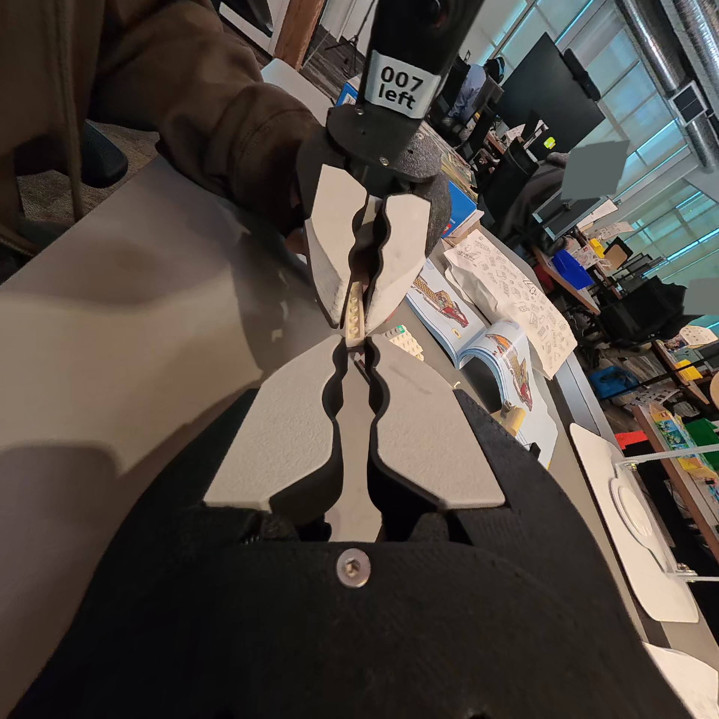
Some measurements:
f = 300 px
Which of pixel [618, 51] or pixel [295, 466] is the shorter distance from the camera?
Pixel [295, 466]

Quick check: how far is pixel [210, 624] from pixel [549, 6]?
731 cm

Find the depth of pixel [549, 6].
439 cm

Estimate depth: pixel [210, 624].
4 cm

camera to pixel [574, 223] distance pls
175 cm

what depth is pixel [185, 462] at
7 cm

